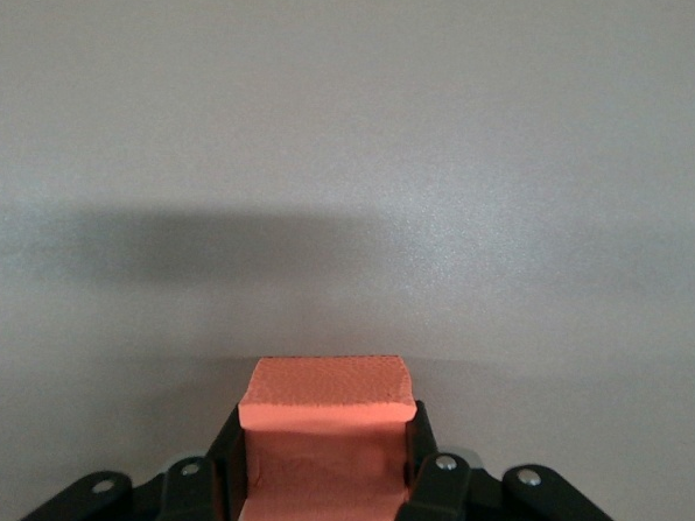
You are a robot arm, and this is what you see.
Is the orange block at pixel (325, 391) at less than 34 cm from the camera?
Yes

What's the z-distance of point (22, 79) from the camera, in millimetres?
187 mm

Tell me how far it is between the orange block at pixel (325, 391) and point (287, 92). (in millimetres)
122 mm

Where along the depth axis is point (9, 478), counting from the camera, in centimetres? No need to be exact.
19 cm

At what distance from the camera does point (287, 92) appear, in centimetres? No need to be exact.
19 cm

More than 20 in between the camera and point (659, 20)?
No

